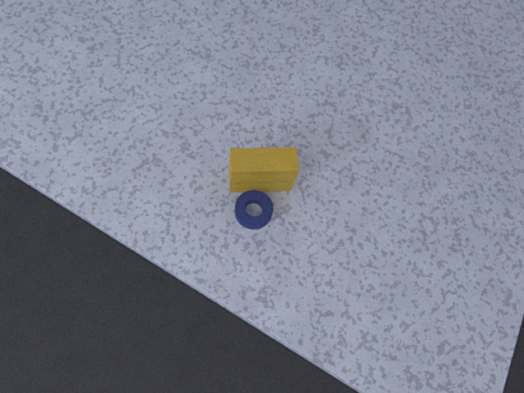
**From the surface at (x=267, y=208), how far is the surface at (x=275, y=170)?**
75 mm.

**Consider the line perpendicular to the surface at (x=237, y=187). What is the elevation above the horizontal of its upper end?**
0 deg.

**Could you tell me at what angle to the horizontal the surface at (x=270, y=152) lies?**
0 deg.

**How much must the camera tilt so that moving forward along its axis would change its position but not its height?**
65 deg.

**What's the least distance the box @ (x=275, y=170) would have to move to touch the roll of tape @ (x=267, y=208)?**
5 mm.

